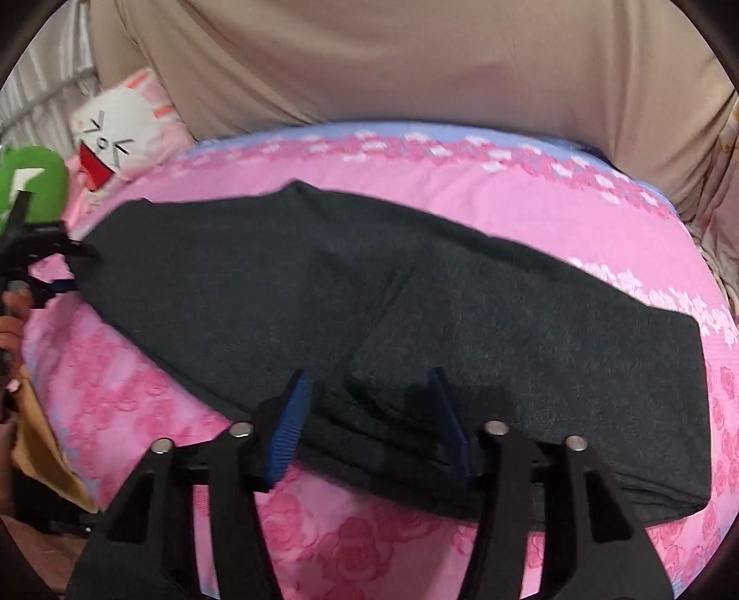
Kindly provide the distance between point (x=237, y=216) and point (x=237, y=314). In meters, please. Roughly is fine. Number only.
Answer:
0.12
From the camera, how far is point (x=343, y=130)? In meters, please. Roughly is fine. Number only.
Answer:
0.47
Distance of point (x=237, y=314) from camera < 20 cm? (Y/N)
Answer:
Y
